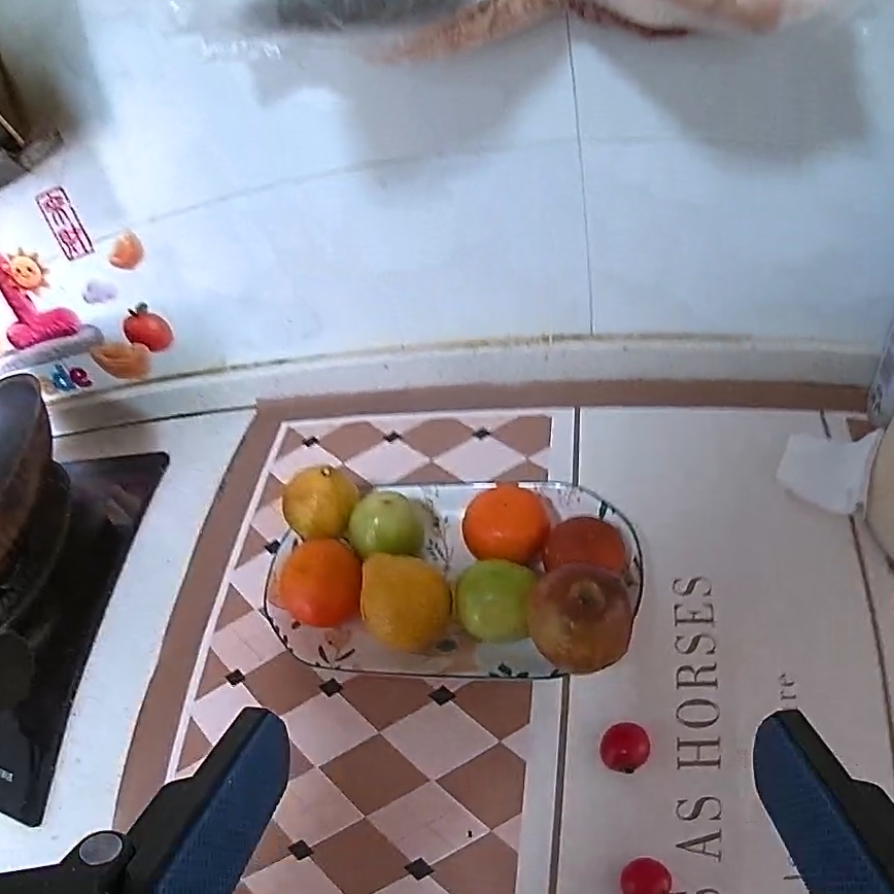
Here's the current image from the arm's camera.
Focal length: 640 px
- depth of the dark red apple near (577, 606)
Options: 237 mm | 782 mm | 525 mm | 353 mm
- 353 mm
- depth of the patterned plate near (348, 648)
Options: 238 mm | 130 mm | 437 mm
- 437 mm
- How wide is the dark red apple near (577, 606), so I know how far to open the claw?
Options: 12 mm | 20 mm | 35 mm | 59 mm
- 59 mm
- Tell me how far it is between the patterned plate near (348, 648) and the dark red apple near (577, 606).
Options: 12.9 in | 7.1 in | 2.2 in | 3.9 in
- 7.1 in
